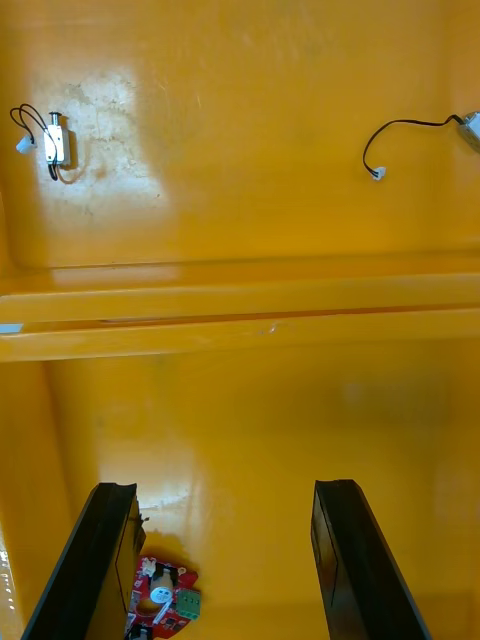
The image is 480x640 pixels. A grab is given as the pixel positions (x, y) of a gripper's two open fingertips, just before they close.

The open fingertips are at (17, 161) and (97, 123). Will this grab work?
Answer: Yes

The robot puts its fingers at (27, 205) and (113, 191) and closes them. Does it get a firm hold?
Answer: No

